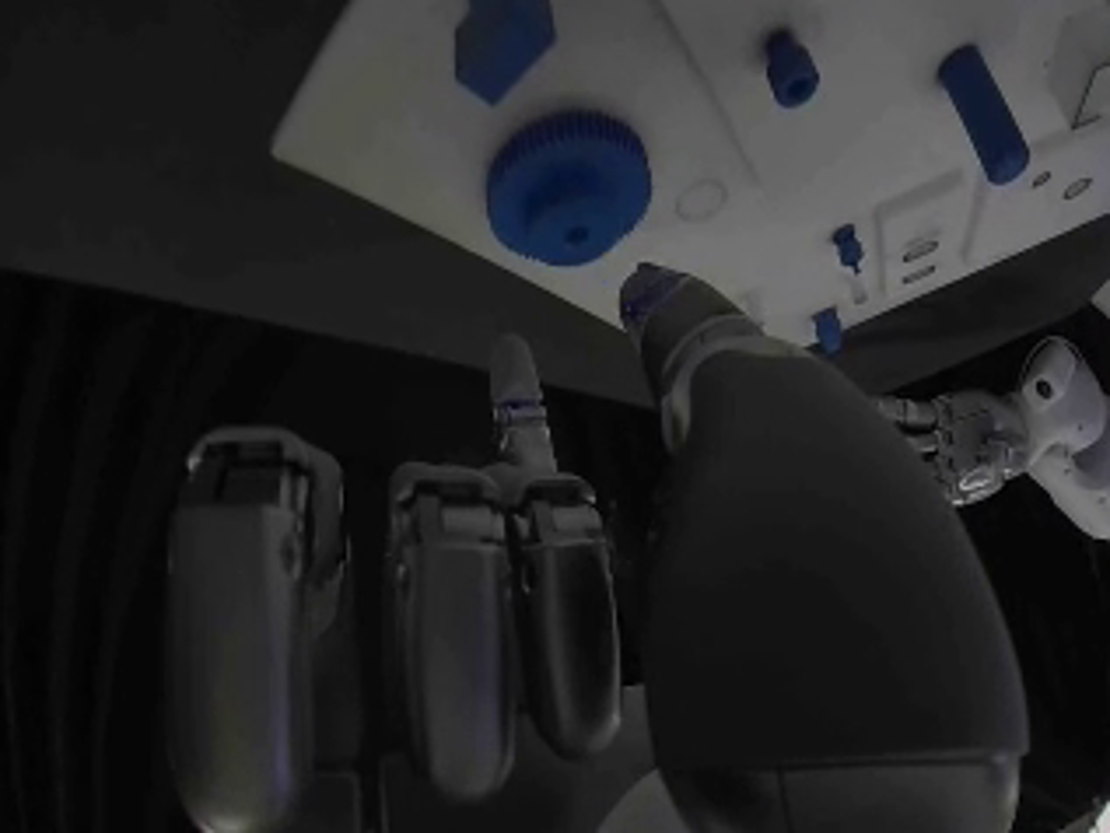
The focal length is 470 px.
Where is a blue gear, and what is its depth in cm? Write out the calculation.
Pixel: (569, 180)
Opposite edges: (506, 247), (628, 126)
Apparent span = √((628 - 506)² + (247 - 126)²) = 172 px
Real span ≈ 5.8 cm
Distance from the camera = focal length · real span / apparent span = 470 · 5.8 / 172 = 15.8 cm
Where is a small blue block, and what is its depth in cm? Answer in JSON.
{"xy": [505, 26], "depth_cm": 8.6}
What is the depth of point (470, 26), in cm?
9.3
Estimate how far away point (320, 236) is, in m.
0.167
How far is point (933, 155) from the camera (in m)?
0.189
